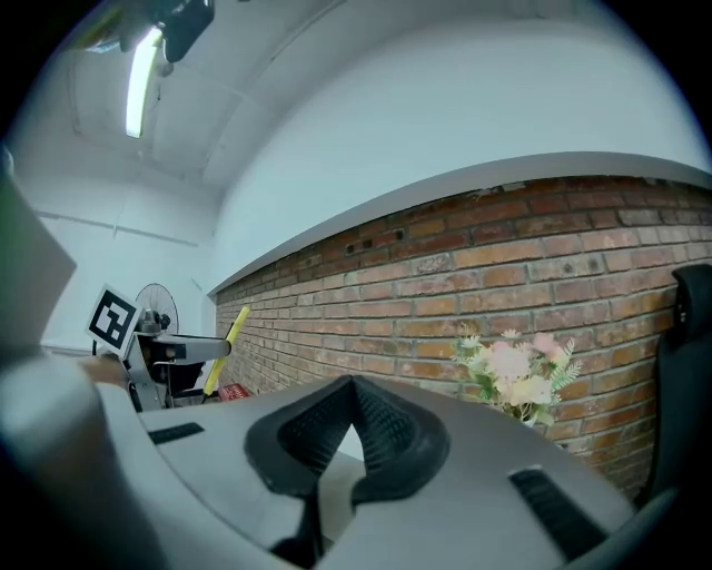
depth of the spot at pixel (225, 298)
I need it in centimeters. 154 centimeters.
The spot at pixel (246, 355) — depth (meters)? It's 1.06 meters away.
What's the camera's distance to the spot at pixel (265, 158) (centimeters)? About 103 centimeters from the camera.
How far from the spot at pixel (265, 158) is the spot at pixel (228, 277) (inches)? They're about 38 inches apart.
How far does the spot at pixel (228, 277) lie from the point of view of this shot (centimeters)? I'd estimate 109 centimeters.
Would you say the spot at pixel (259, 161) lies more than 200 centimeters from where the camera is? No.
